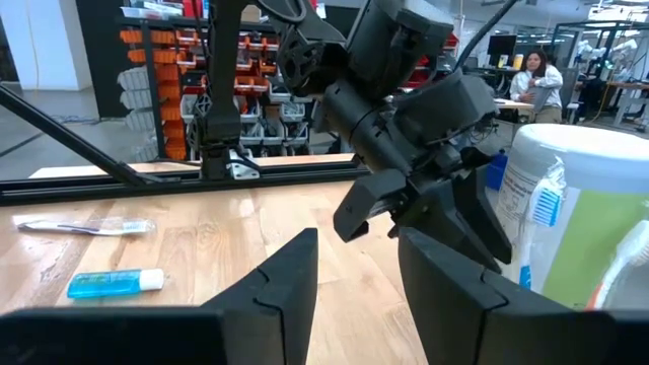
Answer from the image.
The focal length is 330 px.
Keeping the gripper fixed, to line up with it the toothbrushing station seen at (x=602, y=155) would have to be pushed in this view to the left.
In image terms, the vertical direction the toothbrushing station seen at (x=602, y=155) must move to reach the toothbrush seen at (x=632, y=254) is down.
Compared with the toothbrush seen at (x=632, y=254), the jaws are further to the left in the image.
